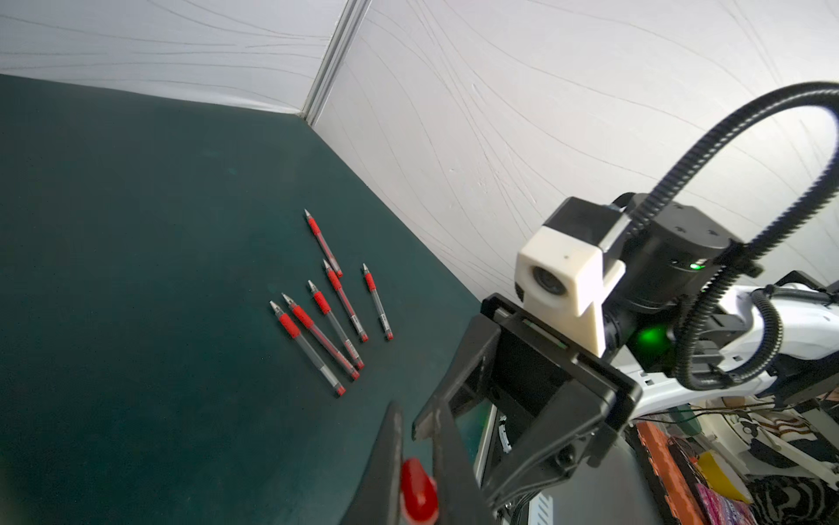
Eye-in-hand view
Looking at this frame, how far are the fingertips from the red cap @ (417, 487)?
19 mm
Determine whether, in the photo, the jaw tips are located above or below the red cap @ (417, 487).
above
